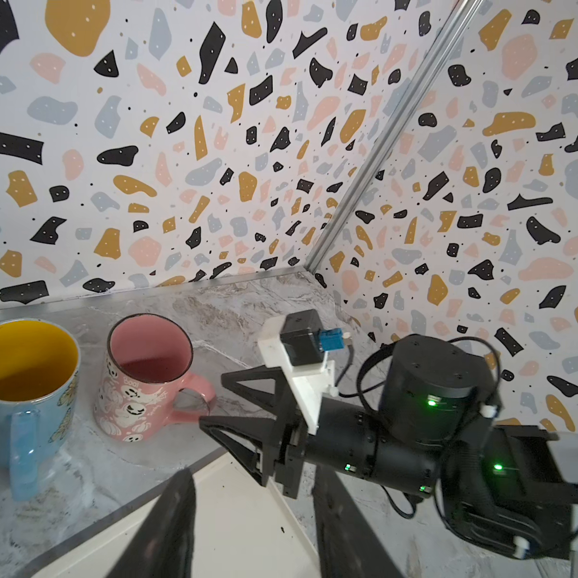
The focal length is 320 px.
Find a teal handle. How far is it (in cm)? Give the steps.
Pixel: (25, 488)
Endpoints: (24, 410), (24, 500)
Size in pixels = 500 - 410 = 90 px
Actual size: about 6.9 cm
Depth = focal length * actual size / size in pixels = 320 * 6.9 / 90 = 24.5 cm
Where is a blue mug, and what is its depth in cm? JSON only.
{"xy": [19, 366], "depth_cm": 31.4}
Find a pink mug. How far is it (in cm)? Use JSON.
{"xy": [151, 350], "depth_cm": 37.6}
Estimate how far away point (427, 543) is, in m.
0.453
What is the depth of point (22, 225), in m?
0.393
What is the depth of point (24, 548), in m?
0.281
